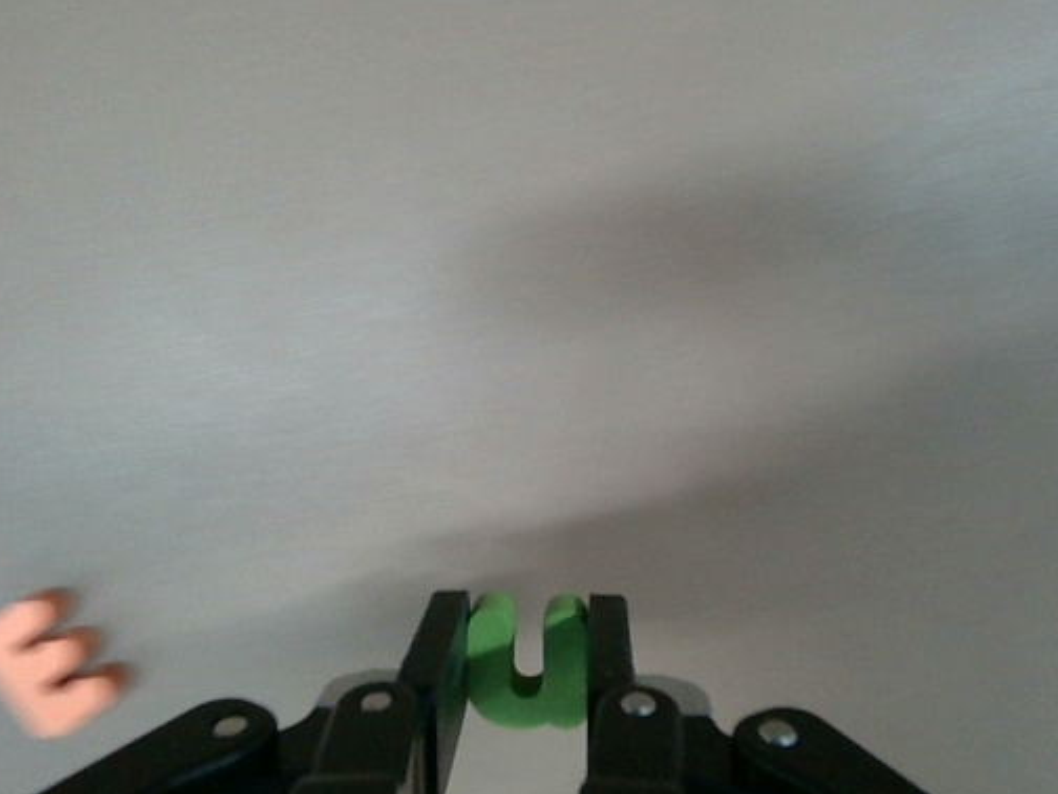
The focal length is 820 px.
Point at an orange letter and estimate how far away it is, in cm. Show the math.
Location: (43, 664)
Edge pixels: (7, 607), (92, 722)
Span in pixels = sqrt((92 - 7)^2 + (722 - 607)^2) = 143 px
Physical span ≈ 3.4 cm
Distance from the camera = focal length * physical span / span in pixels = 820 * 3.4 / 143 = 19.5 cm
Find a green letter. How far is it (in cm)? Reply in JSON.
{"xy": [523, 708], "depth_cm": 14.5}
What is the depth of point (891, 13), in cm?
18.3
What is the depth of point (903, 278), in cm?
18.8
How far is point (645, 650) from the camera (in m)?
0.194
